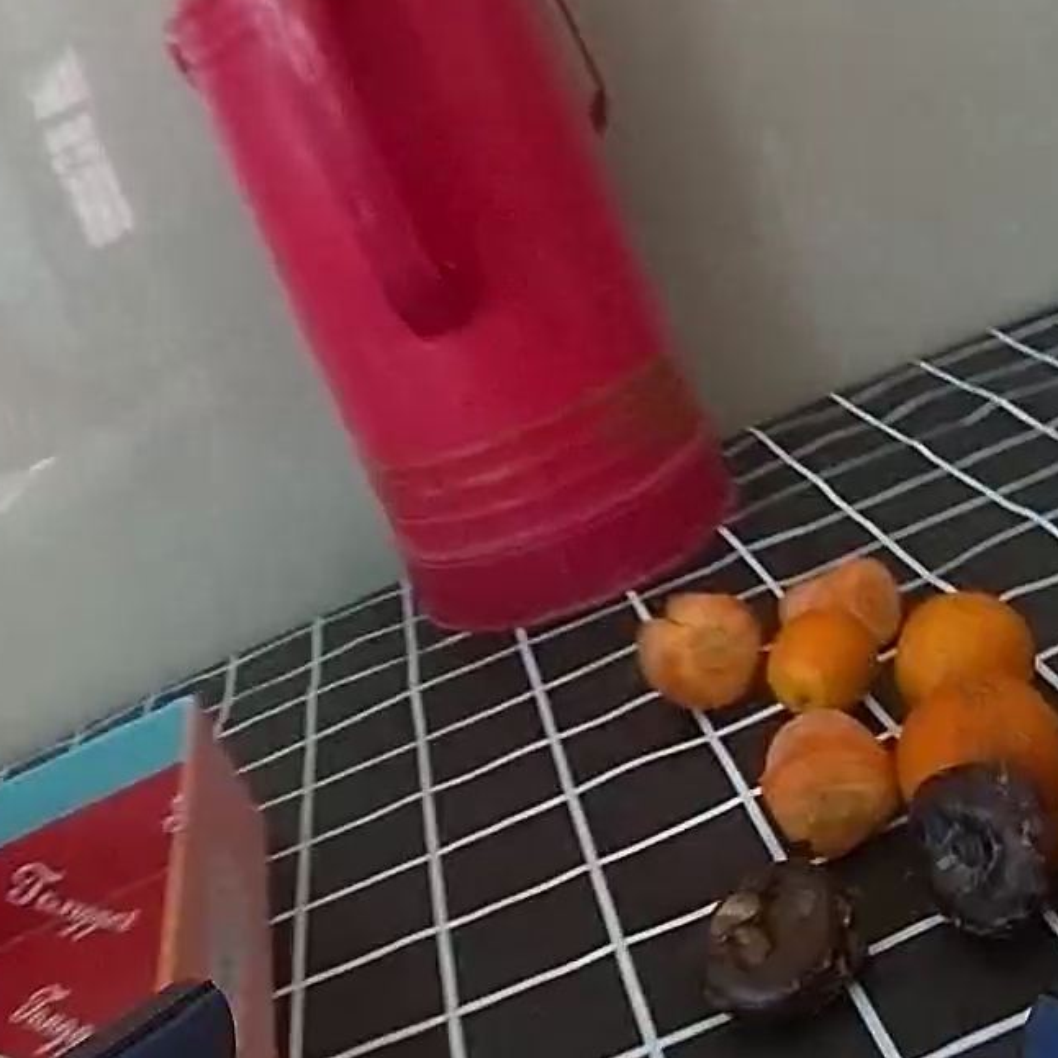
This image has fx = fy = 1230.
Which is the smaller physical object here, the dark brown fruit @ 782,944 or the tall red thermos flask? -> dark brown fruit
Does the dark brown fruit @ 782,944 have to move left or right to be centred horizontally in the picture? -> left
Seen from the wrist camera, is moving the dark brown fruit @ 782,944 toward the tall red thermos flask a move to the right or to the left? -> left
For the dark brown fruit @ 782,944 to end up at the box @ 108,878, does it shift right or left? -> left
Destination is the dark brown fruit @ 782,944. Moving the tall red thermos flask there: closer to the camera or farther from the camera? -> closer
